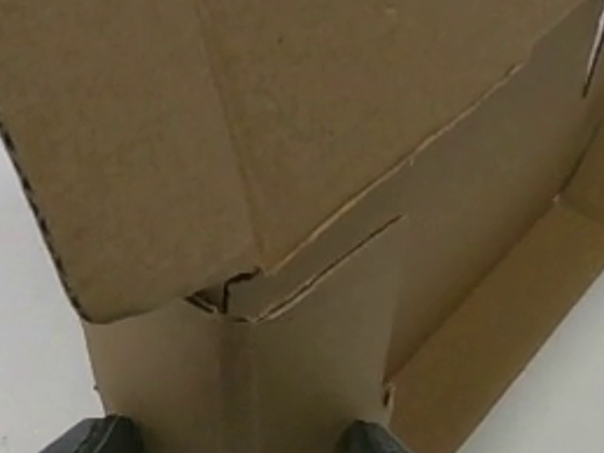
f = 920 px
Depth estimate for the surface at x=509, y=416, please. Answer in inches.
Answer:
Estimated at 10.1 in.
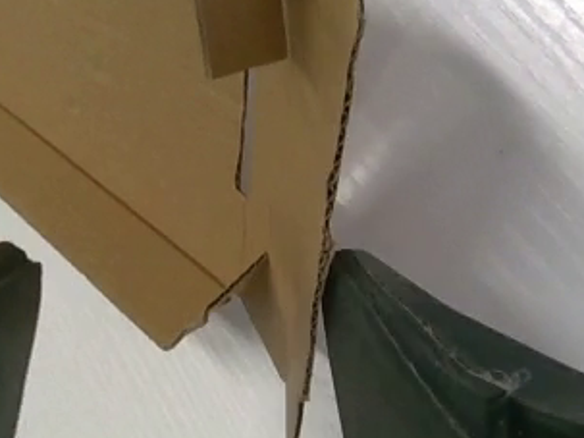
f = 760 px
Depth estimate for the surface at x=143, y=311, please. Answer in inches.
Answer:
Estimated at 8.5 in.
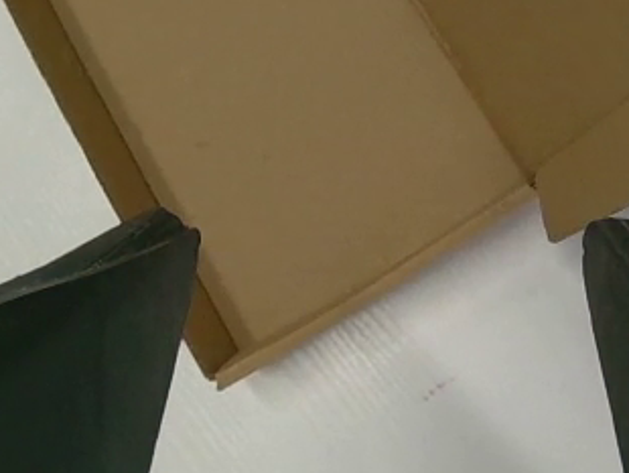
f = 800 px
Depth estimate for the surface at x=76, y=21, please. Answer in inches.
Answer:
Estimated at 13.2 in.
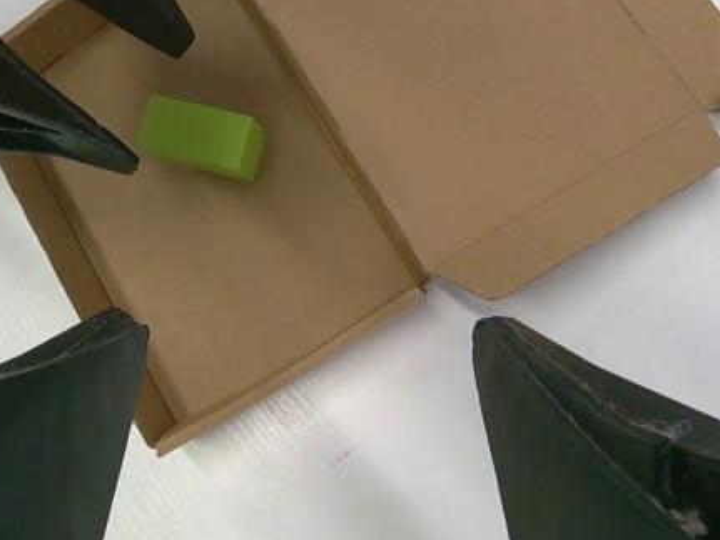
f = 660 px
Depth estimate for the surface at x=400, y=497, please. Answer in inches.
Answer:
Estimated at 11.3 in.
